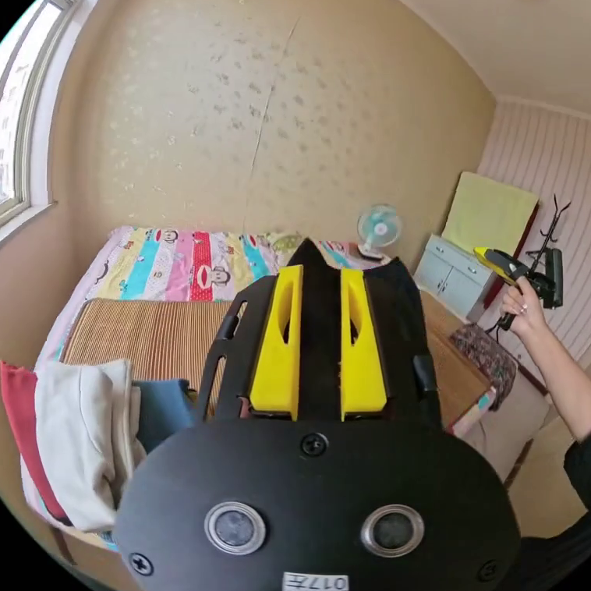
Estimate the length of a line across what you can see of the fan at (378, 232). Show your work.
Actual span ≈ 35.2 cm
Endpoints: (358, 232), (400, 232)
Apparent span = 400 - 358 = 42 px
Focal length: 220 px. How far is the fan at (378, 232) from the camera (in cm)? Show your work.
Depth = focal length * actual span / apparent span = 220 * 35.2 / 42 = 184.4 cm
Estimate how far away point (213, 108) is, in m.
1.06
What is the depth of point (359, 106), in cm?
145.7
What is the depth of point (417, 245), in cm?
250.9
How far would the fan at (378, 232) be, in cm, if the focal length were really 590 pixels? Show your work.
Depth = focal length * actual span / apparent span = 590 * 35.2 / 42 = 494.5 cm
